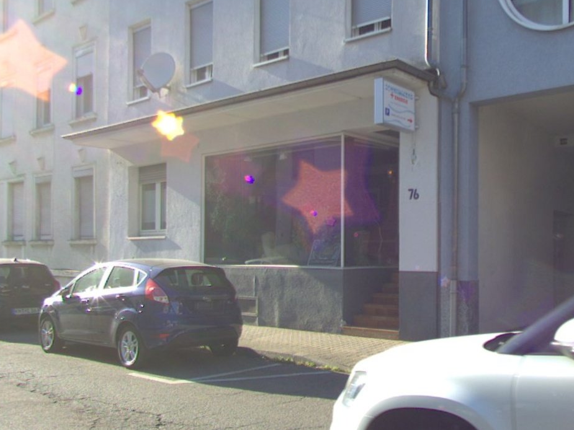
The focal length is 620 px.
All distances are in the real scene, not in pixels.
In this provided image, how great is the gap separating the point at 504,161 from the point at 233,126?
16.9ft

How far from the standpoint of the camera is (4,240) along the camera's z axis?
21.1m

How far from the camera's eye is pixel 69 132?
1807cm

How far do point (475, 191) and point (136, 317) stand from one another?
5.15 metres

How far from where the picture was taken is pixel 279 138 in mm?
11890

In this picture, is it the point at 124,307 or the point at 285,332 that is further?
the point at 285,332

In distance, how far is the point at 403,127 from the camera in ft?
31.1

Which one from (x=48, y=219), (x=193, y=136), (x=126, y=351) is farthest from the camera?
(x=48, y=219)

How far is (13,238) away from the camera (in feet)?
68.7

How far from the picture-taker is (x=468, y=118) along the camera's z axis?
9161 mm

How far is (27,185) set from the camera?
65.6ft

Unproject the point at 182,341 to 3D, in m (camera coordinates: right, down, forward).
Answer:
(-1.36, 1.63, 8.44)

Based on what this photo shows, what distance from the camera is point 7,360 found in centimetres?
1090

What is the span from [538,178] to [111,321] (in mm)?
8548

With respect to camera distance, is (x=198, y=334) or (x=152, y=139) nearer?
(x=198, y=334)

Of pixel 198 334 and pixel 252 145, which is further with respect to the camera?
pixel 252 145

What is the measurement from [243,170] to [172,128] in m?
1.79

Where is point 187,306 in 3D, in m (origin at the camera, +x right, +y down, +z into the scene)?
(-1.32, 1.21, 8.63)

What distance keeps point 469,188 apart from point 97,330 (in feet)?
18.8

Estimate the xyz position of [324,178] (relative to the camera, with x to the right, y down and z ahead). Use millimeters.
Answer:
(910, -833, 14701)

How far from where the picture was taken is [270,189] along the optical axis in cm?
1602

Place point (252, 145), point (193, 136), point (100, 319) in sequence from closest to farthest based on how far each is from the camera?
point (100, 319), point (252, 145), point (193, 136)

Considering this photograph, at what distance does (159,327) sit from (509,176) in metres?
6.60
